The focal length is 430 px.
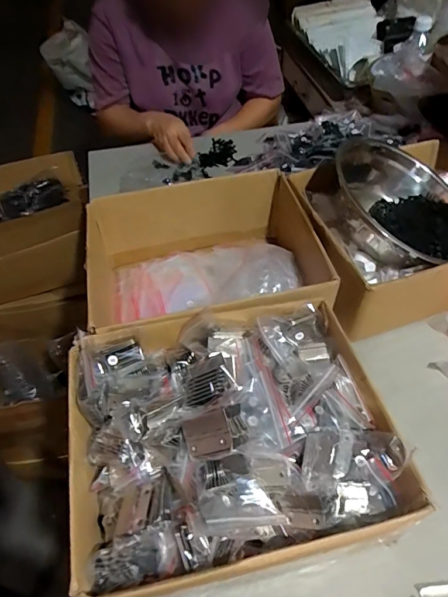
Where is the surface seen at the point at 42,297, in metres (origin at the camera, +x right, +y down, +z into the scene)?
(-0.524, -0.004, 1.232)

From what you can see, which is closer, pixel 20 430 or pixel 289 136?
pixel 289 136

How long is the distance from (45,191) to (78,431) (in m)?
1.01

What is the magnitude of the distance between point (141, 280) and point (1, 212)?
33.39 inches

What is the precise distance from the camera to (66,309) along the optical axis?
120.9cm

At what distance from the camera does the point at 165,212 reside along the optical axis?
2.244 feet

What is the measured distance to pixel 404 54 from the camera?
766 mm

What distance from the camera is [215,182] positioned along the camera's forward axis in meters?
0.67

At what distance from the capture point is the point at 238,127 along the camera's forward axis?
1060mm

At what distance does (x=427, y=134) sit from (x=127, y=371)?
0.64 meters

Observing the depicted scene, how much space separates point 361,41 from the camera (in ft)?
3.64

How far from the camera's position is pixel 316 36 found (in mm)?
1174

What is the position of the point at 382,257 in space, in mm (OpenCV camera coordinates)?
(222, -58, 596)

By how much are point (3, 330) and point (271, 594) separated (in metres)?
1.08

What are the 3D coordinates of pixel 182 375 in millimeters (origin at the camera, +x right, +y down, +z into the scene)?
(-45, 83, 453)

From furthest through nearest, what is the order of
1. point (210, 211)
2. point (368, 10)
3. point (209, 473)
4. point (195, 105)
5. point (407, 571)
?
point (368, 10), point (195, 105), point (210, 211), point (407, 571), point (209, 473)

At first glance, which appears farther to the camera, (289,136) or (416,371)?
(289,136)

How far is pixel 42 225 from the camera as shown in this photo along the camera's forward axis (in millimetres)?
1030

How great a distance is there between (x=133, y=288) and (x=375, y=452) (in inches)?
16.56

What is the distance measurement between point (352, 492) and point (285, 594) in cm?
13.6

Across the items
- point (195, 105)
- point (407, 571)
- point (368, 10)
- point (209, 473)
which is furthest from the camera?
point (368, 10)

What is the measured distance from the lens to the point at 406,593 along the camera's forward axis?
0.42 metres

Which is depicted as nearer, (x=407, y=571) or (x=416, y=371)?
(x=407, y=571)
